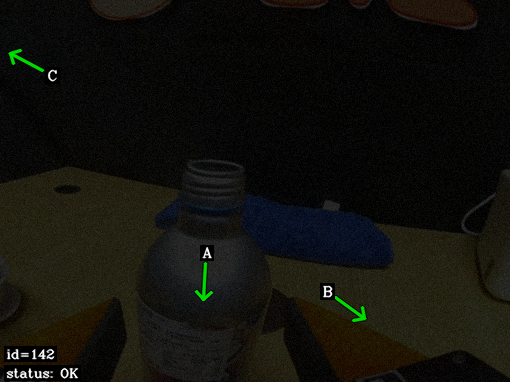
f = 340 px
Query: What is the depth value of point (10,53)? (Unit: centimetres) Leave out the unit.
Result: 59.0
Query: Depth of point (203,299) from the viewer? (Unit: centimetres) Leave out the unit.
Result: 10.7
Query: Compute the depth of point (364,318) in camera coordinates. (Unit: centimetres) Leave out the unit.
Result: 28.8
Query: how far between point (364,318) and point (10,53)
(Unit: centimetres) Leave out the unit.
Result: 94.7
